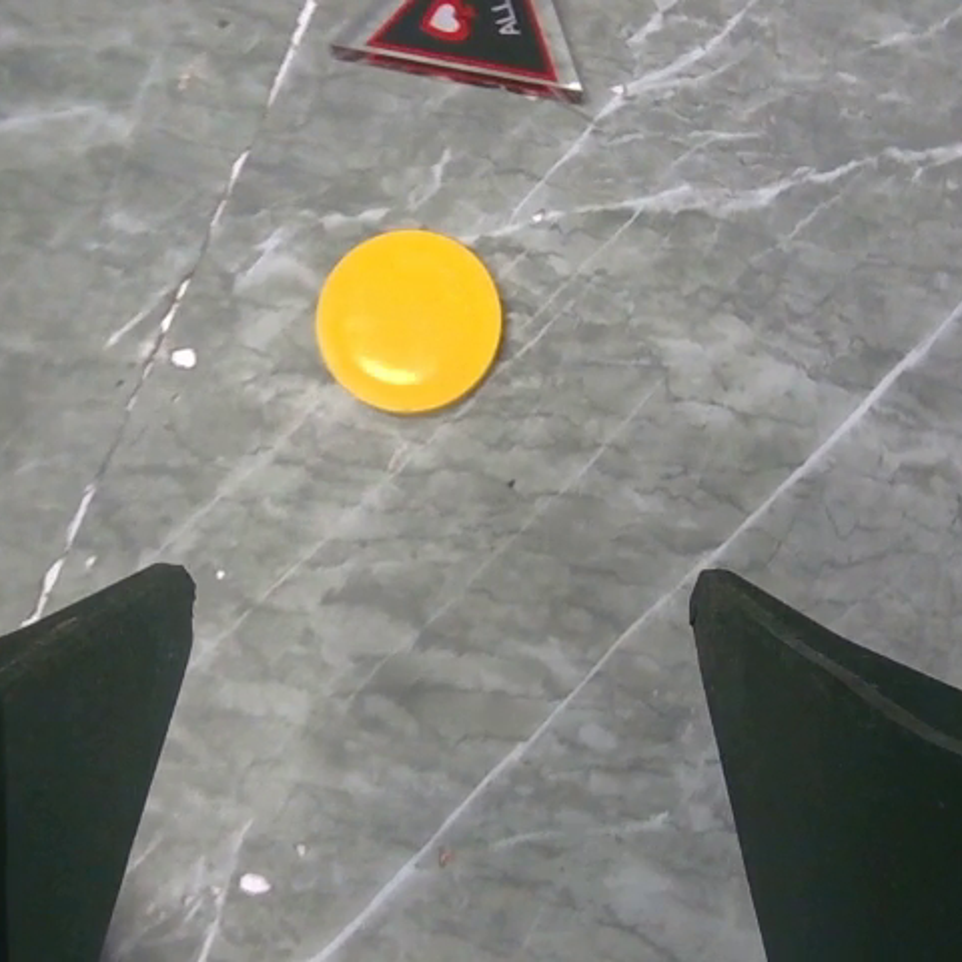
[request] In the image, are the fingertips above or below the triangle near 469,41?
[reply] Below
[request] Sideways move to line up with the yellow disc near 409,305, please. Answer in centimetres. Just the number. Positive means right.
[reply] -1.1
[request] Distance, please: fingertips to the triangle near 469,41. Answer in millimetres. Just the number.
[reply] 169
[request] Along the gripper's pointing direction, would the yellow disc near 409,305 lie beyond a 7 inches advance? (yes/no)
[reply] No
